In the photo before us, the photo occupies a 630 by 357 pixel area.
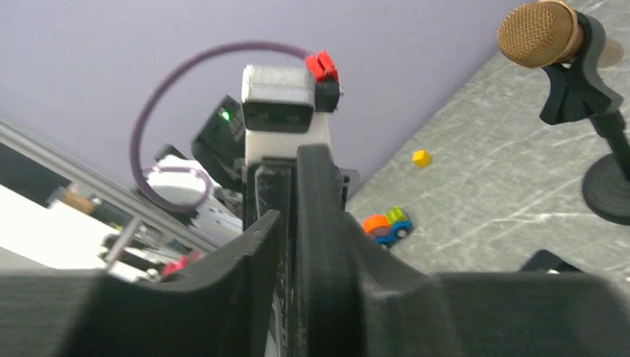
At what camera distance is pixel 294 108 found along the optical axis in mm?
187

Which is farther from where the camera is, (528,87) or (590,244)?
(528,87)

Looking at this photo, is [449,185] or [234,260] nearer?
[234,260]

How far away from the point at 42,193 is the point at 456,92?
1.055m

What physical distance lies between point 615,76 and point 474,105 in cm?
23.8

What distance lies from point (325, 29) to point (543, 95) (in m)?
0.443

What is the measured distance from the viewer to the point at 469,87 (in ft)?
2.444

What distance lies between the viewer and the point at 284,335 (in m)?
0.184

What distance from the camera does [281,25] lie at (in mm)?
674

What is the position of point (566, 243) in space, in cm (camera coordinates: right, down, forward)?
(32.0, 8.3, 40.2)

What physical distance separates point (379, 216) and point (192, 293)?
595 millimetres

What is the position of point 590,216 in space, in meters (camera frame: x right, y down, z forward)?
(0.350, 0.048, 0.401)

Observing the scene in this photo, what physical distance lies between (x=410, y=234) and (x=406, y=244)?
0.022m

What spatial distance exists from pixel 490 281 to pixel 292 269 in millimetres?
166

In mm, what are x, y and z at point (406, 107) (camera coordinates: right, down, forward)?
(228, -178, 803)

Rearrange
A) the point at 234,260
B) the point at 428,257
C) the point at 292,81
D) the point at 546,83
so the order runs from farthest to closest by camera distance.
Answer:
the point at 546,83 → the point at 428,257 → the point at 292,81 → the point at 234,260

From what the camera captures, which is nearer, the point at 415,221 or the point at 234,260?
the point at 234,260

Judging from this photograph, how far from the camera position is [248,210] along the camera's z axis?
0.706 feet

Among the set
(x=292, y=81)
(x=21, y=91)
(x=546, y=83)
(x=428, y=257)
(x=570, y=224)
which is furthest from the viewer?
(x=21, y=91)

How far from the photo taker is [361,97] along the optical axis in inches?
30.39

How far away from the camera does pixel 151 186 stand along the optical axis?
47.7 cm

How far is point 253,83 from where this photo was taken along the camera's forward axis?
180 mm

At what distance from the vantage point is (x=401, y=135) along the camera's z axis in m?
0.833
